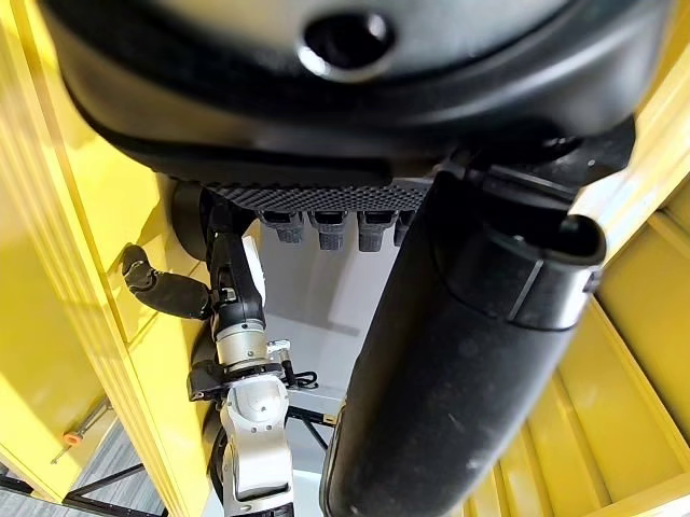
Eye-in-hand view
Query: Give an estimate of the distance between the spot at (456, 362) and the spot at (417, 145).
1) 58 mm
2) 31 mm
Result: 1
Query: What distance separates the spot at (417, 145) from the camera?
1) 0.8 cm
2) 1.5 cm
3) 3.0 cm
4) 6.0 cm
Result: 4
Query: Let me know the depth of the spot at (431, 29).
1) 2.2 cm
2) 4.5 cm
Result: 2
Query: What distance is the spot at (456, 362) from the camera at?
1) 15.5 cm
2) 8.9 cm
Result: 2
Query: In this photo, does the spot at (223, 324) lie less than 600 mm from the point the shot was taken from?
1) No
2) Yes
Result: 2
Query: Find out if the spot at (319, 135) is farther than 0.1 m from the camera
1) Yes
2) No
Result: 2
